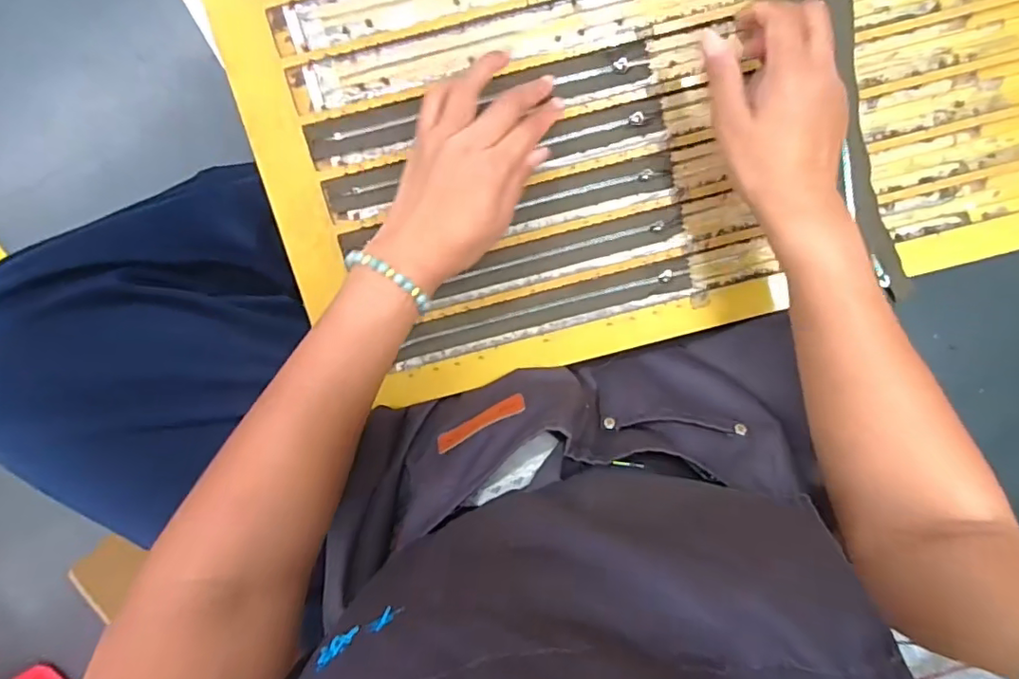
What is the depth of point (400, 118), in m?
0.402
